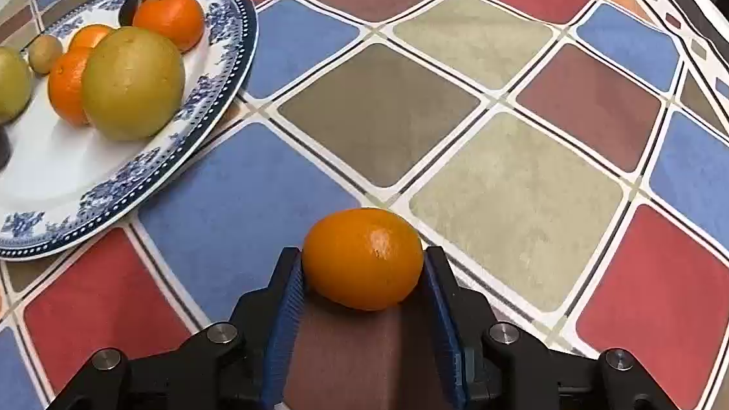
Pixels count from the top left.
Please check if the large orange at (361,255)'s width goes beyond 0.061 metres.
no

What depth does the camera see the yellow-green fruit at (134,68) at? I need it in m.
The yellow-green fruit at (134,68) lies at roughly 0.138 metres from the camera.

